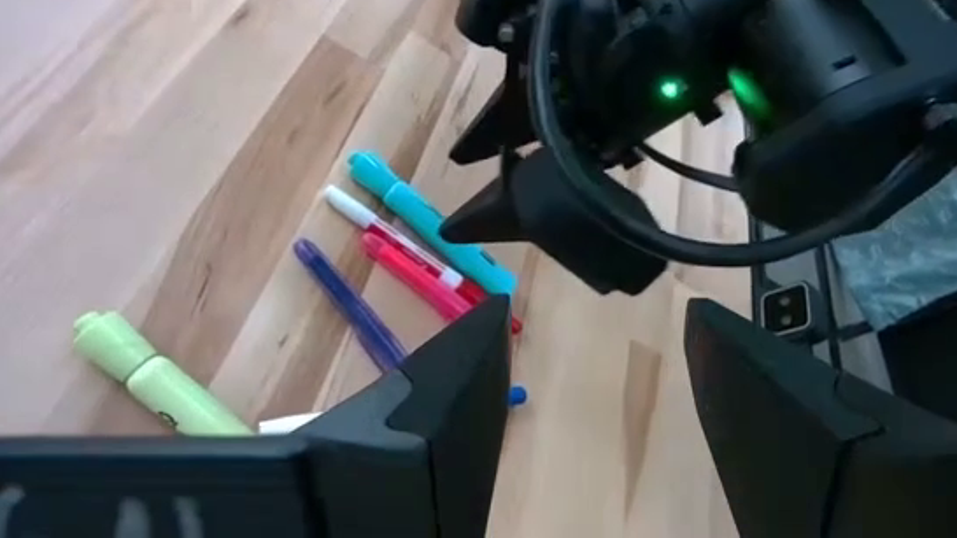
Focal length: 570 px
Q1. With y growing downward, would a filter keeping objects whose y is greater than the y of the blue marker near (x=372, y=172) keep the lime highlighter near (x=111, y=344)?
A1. yes

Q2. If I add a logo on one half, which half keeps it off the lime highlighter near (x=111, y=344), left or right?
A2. right

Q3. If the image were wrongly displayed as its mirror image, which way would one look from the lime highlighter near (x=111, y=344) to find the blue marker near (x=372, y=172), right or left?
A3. left

